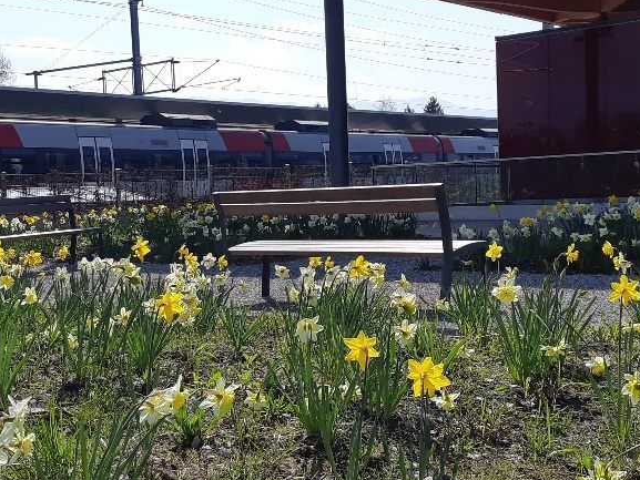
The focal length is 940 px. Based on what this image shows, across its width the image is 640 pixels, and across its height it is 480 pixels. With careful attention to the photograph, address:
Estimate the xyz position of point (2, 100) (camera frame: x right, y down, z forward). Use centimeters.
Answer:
(-894, -394, 2653)

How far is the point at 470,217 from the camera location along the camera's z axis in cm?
1430

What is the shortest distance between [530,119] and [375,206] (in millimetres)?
11665

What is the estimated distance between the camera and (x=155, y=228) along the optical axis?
39.5 feet

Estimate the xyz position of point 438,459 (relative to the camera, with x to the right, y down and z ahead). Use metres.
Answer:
(0.37, 0.68, 2.93)

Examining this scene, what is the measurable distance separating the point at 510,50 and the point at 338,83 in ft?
17.6

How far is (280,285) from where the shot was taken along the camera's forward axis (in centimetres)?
807

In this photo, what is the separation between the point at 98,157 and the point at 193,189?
4.67 metres

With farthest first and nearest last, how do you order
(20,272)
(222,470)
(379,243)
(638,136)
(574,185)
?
(638,136) > (574,185) > (379,243) > (20,272) > (222,470)

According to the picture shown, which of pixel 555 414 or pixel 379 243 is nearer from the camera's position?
pixel 555 414

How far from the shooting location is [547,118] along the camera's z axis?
17.5 metres

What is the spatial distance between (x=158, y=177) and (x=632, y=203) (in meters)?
16.3

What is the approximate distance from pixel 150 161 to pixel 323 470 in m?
24.9

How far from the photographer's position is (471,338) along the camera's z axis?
4298 mm

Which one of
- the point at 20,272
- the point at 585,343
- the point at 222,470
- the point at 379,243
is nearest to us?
the point at 222,470

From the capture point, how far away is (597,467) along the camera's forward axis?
2.37m

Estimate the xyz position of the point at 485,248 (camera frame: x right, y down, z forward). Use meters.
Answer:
(1.36, 0.07, 7.78)

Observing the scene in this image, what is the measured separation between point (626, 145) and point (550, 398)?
1385 cm

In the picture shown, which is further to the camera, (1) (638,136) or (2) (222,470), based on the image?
(1) (638,136)

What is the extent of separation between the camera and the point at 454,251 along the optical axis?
618 centimetres

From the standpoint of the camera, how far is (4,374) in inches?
135

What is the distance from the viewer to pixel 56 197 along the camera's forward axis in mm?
10197
